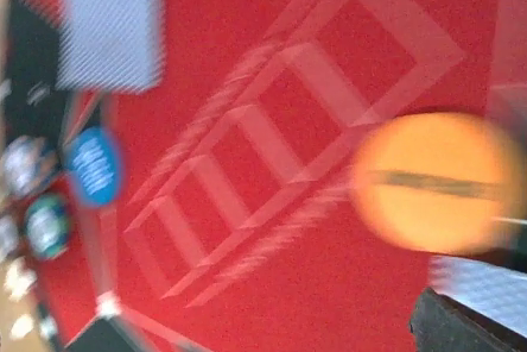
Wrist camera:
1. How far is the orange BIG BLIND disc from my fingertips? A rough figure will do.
~104 millimeters.
